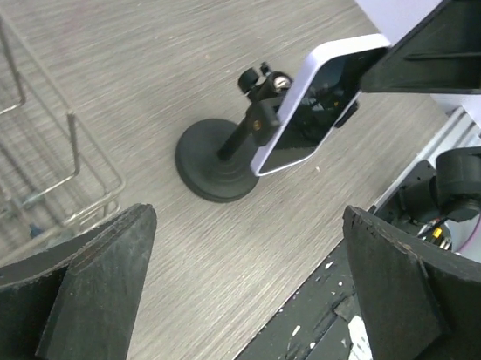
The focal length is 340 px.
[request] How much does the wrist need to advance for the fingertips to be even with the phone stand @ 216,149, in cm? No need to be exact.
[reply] About 21 cm.
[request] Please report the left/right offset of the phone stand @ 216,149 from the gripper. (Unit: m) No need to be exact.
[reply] Left by 0.05 m.
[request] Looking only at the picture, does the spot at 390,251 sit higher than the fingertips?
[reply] No.
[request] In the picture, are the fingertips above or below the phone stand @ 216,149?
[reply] Below.
